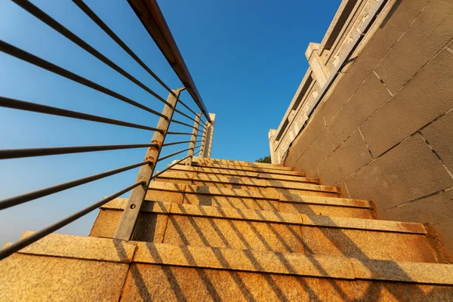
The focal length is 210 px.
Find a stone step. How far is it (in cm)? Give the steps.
Location: (272, 232)
Opposite edges: (97, 220), (429, 244)
Apparent span = √((429 − 97)² + (244 − 220)²) = 333 px
True span ≈ 179.4 cm
Distance = focal length × true span ÷ apparent span = 210 × 179.4 ÷ 333 = 113.1 cm
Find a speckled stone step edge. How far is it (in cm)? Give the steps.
Location: (272, 217)
Opposite edges: (103, 205), (424, 230)
Apparent span = √((424 − 103)² + (230 − 205)²) = 322 px
True span ≈ 178.6 cm
Distance = focal length × true span ÷ apparent span = 210 × 178.6 ÷ 322 = 116.5 cm
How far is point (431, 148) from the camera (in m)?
1.194
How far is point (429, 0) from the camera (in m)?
1.284
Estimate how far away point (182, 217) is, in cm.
112.1
